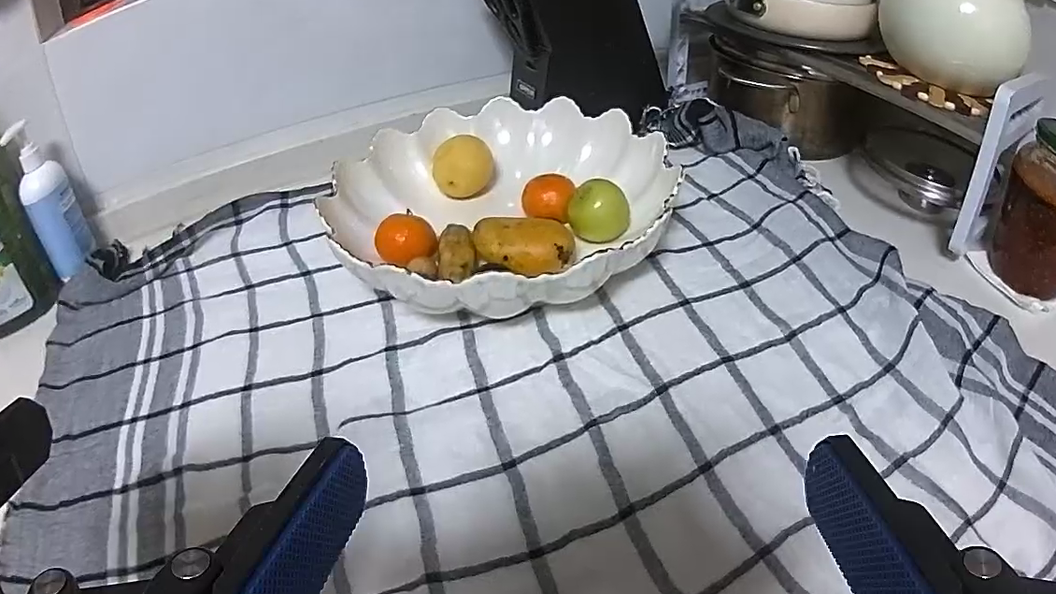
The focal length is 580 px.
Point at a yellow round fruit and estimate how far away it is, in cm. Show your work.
Pixel: (463, 166)
Endpoints: (451, 136), (474, 198)
Size in pixels = √((474 - 451)² + (198 - 136)²) = 66 px
True size ≈ 6.0 cm
Depth = focal length · true size / size in pixels = 580 · 6.0 / 66 = 52.7 cm
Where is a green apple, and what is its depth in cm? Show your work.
Pixel: (599, 209)
Endpoints: (567, 211), (631, 211)
Size in pixels = 631 - 567 = 64 px
True size ≈ 4.9 cm
Depth = focal length · true size / size in pixels = 580 · 4.9 / 64 = 44.4 cm
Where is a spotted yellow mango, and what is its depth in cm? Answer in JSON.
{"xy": [522, 243], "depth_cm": 40.8}
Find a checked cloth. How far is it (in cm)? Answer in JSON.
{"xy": [529, 400], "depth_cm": 34.8}
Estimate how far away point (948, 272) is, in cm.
44.5
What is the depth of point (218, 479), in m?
0.288
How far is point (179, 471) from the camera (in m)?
0.288
